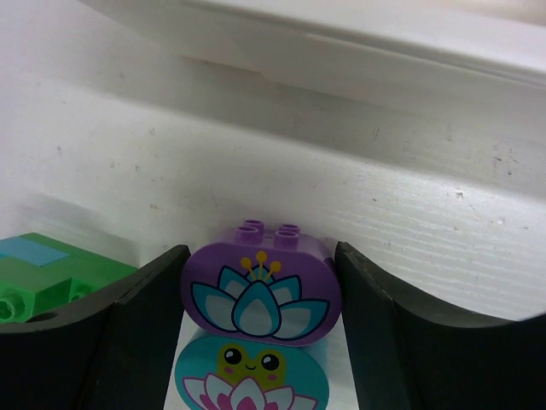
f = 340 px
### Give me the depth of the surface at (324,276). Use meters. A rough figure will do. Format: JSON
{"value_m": 0.12}

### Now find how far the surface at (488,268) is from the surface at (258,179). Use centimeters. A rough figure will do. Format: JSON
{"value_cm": 11}

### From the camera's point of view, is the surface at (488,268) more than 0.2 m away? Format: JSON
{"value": false}

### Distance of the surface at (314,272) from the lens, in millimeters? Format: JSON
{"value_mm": 122}

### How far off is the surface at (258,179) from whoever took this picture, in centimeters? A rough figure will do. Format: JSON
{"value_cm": 16}

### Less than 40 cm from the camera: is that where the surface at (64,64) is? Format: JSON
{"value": true}

